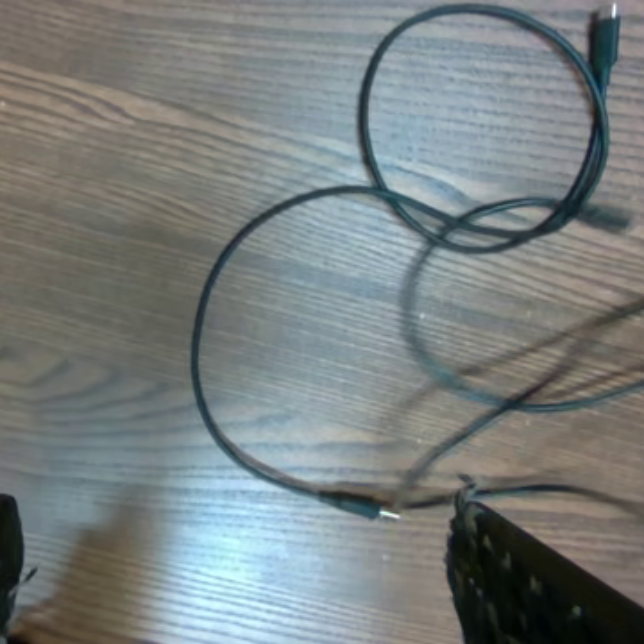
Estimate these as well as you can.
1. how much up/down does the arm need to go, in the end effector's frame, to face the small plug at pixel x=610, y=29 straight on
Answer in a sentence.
Relative to where the jaws point in the wrist view, the small plug at pixel x=610, y=29 is 7.8 centimeters up.
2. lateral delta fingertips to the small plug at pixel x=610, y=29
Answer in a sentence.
Measured sideways from the fingers, the position of the small plug at pixel x=610, y=29 is 20.4 centimeters to the right.
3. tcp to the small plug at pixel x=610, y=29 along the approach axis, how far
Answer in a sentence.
The forward offset of the small plug at pixel x=610, y=29 from the gripper's fingertips along the gripper's axis is 28.6 centimeters.
